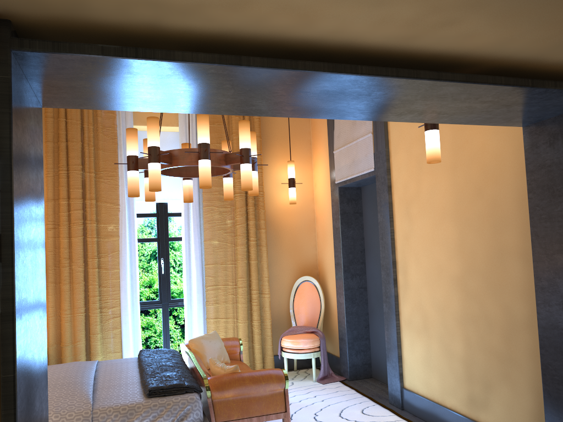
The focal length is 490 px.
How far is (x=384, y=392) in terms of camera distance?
4.93 meters

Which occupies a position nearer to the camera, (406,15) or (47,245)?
(406,15)

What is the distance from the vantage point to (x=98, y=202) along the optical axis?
5323 mm

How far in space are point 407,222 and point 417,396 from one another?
1492 mm

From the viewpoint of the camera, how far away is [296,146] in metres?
6.25

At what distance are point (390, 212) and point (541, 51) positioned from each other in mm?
2669

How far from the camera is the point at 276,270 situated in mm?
6059

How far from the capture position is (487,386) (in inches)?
133

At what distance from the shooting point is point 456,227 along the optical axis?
11.9ft

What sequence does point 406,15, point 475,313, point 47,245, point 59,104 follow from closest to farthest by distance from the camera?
point 406,15
point 59,104
point 475,313
point 47,245

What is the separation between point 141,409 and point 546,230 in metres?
2.67

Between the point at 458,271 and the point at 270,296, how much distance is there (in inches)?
112

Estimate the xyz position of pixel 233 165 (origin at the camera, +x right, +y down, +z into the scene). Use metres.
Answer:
(-0.39, -0.46, 4.02)

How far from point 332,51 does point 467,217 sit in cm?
218

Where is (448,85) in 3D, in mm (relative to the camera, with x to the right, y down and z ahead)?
(663, -540, 1937)

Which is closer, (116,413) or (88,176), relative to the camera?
(116,413)

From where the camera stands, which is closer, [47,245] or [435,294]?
[435,294]

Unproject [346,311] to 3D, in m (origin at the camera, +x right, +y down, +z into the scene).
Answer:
(0.73, 1.01, 5.43)

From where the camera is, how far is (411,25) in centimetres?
159

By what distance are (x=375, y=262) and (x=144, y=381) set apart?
2.80 m

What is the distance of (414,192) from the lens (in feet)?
13.6

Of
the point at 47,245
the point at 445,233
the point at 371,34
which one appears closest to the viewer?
the point at 371,34

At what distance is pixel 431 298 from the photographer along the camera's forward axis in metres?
3.96
